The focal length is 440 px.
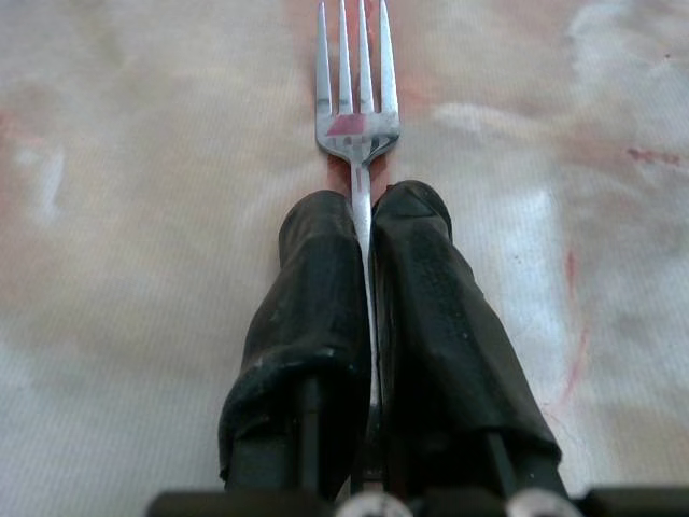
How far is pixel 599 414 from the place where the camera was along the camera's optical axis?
85 mm

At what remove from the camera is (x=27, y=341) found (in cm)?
9.3

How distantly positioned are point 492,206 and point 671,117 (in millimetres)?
57

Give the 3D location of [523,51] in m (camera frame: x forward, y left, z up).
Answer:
(0.129, -0.055, 0.061)

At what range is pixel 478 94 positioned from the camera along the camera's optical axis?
12.5 cm

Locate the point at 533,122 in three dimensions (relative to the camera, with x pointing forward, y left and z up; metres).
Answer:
(0.121, -0.054, 0.037)

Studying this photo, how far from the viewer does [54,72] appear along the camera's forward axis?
128mm

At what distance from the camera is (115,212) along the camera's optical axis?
111 millimetres

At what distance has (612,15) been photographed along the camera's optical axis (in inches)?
5.04

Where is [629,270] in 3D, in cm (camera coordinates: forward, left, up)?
(9.8, -6.6, -0.4)

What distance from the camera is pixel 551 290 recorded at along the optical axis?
97 mm

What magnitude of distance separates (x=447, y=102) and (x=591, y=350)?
7.5cm

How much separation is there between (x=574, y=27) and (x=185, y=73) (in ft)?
0.384

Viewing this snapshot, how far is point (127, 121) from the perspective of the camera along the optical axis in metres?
0.125

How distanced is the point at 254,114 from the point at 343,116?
2.9 centimetres

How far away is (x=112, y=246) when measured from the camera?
10.5 centimetres

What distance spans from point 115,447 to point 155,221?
0.171ft

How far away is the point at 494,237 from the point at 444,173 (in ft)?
0.073
